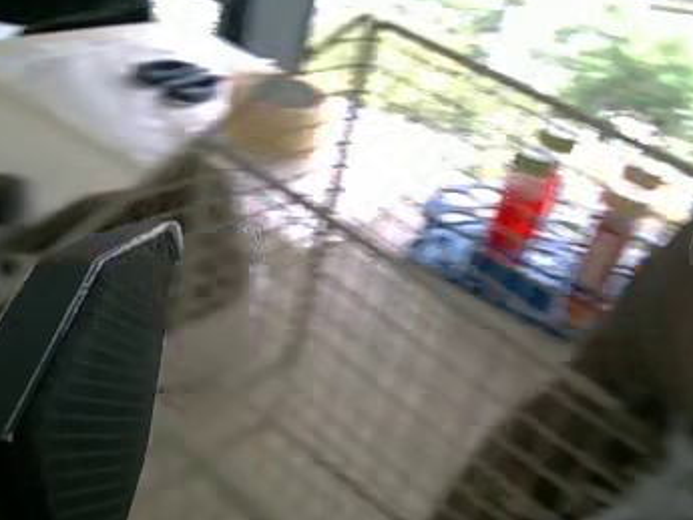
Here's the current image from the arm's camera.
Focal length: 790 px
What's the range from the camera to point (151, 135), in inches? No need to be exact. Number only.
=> 28
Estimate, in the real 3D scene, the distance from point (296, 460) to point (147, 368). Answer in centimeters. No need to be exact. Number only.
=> 34
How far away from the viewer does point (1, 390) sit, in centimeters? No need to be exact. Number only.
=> 6
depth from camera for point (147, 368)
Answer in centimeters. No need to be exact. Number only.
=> 9
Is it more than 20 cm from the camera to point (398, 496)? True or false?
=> True
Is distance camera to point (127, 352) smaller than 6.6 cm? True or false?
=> False
